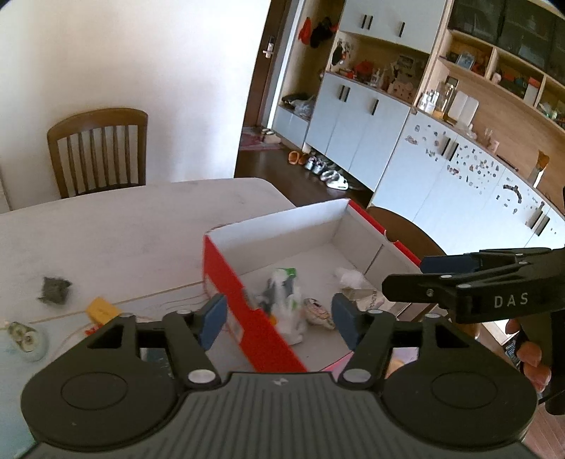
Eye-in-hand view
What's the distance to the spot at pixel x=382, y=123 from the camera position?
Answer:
Somewhere near 1864 mm.
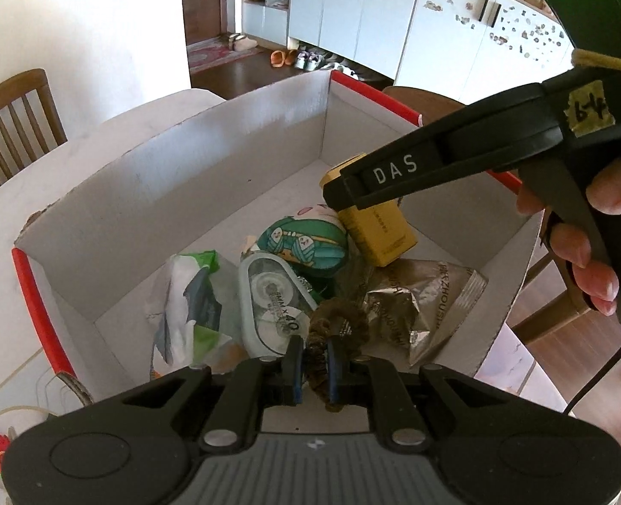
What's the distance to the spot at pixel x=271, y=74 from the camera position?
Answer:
Somewhere near 2024 mm.
